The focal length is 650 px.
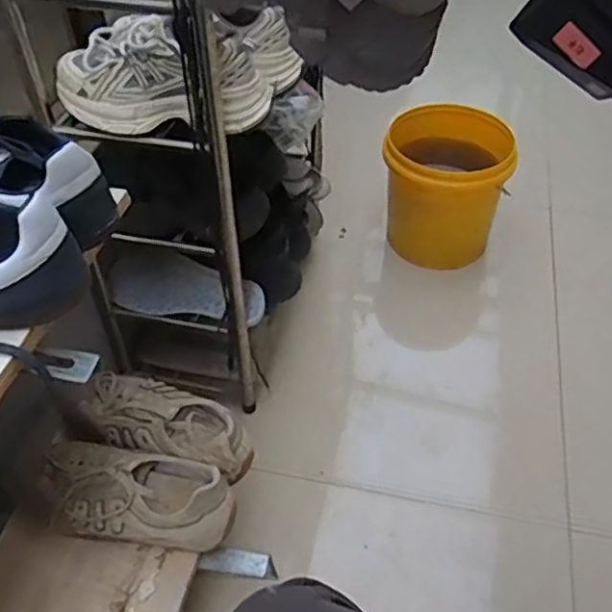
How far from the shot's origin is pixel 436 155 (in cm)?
136.0

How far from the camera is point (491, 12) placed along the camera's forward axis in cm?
144.2

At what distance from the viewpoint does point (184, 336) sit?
1177 mm

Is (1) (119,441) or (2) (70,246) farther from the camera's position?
(1) (119,441)

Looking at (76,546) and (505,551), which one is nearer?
(76,546)

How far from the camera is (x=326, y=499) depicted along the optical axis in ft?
3.30

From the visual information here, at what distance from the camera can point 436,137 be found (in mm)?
1323

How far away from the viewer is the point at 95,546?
0.80 metres

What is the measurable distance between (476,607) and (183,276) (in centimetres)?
64.1

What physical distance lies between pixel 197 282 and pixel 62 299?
48.2 centimetres

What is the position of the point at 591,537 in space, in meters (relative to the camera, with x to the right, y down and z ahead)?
(0.422, 0.339, 0.961)

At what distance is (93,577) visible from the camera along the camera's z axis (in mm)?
774

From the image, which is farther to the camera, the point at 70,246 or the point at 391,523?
the point at 391,523

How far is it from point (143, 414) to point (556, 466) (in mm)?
639

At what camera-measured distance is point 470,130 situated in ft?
4.22

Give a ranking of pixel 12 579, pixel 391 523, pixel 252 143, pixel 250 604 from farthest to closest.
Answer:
pixel 391 523, pixel 252 143, pixel 12 579, pixel 250 604

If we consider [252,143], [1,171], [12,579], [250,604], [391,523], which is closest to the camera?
[250,604]

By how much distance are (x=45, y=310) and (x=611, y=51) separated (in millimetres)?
440

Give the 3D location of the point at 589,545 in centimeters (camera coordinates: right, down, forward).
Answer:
(41.7, 34.9, 95.6)

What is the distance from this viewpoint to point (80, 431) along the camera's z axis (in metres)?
0.85

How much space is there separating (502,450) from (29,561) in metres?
0.70

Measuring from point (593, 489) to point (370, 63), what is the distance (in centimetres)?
83.4

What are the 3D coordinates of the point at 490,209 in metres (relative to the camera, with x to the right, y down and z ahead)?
(0.366, -0.193, 1.256)
